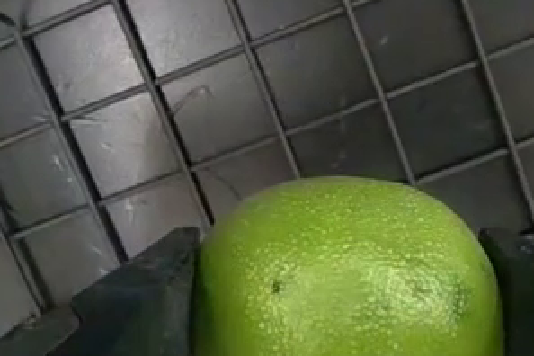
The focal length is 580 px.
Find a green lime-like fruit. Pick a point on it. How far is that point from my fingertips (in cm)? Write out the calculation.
Where the fingertips would meet: at (356, 263), depth: about 10.9 cm
Green lime-like fruit: at (347, 313), depth: about 8.2 cm
Ahead = object depth - fingertip depth = 8.2 - 10.9 = -2.7 cm
Right of the fingertips: about -0.4 cm
Down from the fingertips: about 0.3 cm
Total distance = sqrt(ahead^2 + right^2 + down^2) = sqrt((-2.7)^2 + (-0.4)^2 + 0.3^2) = 2.7 cm
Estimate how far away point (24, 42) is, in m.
0.16
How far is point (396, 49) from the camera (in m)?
0.16
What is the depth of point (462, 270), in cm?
8.7
